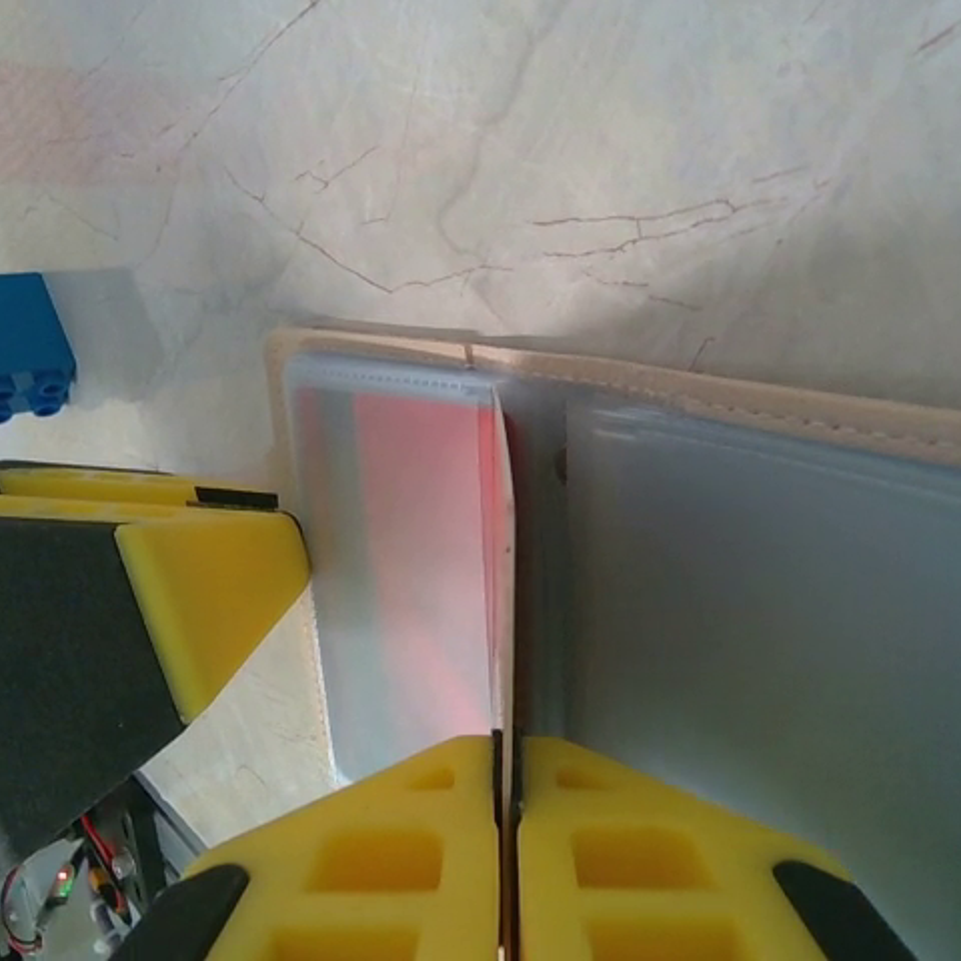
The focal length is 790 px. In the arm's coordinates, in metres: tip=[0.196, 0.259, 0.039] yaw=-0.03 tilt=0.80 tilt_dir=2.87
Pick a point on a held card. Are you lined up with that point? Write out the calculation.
Held card: at (503, 581)
Where the gripper would land if lowered straight down: (652, 685)
Offset right in the picture ≈ -0.024 m
Offset up in the picture ≈ 0.011 m
Picture right, in the arm's axes = (cos(yaw), sin(yaw)) = (cos(-0.03), sin(-0.03)) = (1.000, -0.030)
Picture up, in the arm's axes = (-sin(yaw), cos(yaw)) = (0.030, 1.000)
Move = offset right × picture right + offset up × picture up = -0.024 × (1.000, -0.030) + 0.011 × (0.030, 1.000) = (-0.024, 0.012) m
Goal = tip + move = (0.196, 0.259) + (-0.024, 0.012) = (0.172, 0.271) m
Length of the move = √((-0.024)² + 0.012²) = 0.027 m
Lined up (within 0.02 m)? 0.027 ≥ 0.02, so no
